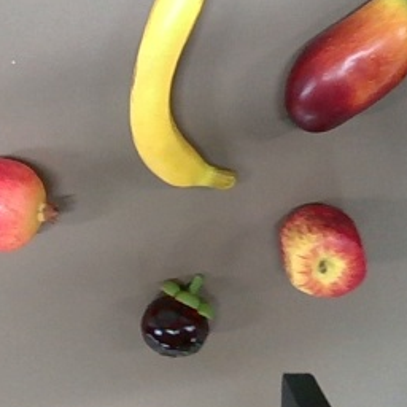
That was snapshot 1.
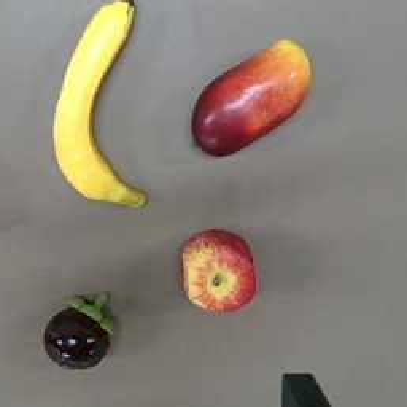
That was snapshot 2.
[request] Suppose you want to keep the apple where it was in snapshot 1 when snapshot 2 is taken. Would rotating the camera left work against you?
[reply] no
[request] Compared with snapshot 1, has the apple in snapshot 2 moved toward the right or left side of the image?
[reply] left
